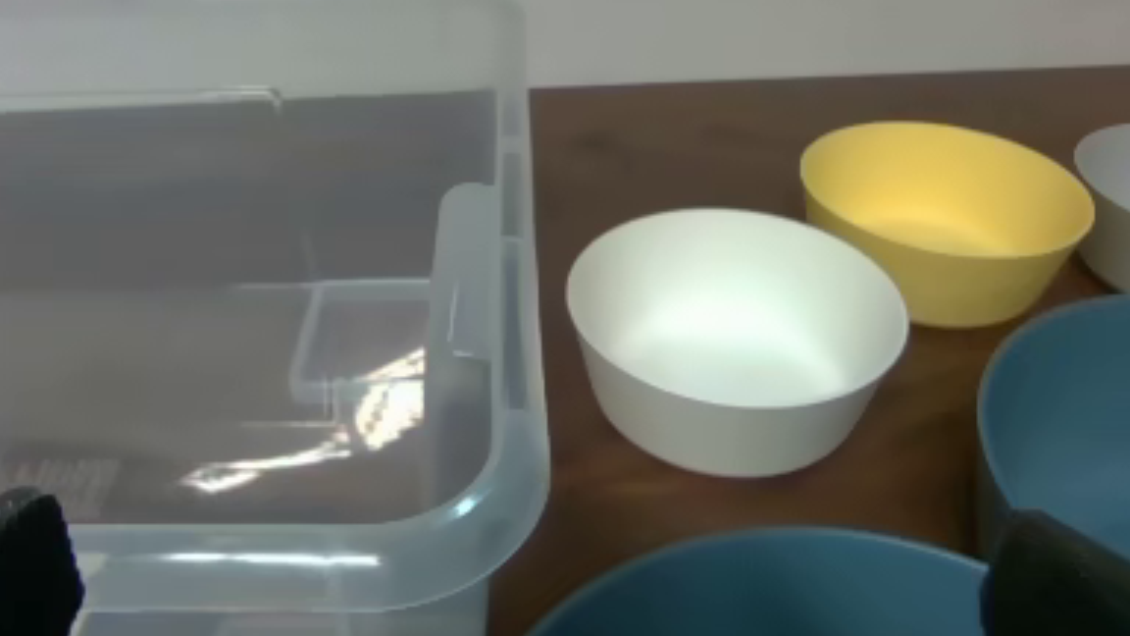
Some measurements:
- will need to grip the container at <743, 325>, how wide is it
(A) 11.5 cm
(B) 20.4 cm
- A
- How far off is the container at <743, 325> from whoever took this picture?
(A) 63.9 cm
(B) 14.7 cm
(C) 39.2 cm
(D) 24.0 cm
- C
